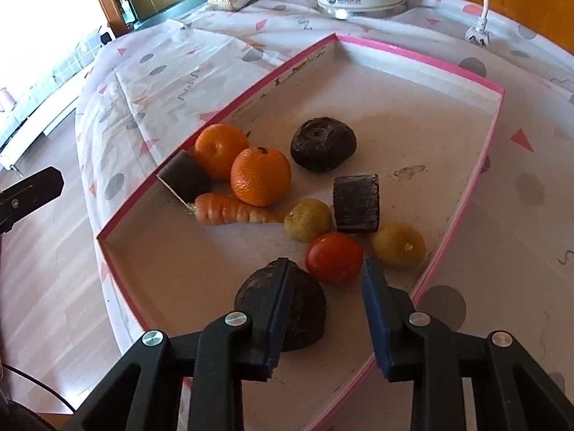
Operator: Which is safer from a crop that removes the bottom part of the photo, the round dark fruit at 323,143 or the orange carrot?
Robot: the round dark fruit
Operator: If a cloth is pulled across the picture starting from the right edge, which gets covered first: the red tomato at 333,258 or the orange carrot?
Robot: the red tomato
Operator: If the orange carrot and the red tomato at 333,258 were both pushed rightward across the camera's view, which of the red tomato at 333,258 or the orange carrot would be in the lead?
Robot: the red tomato
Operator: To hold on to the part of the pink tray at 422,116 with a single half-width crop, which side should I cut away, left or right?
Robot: left
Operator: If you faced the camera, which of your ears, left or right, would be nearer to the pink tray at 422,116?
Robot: left
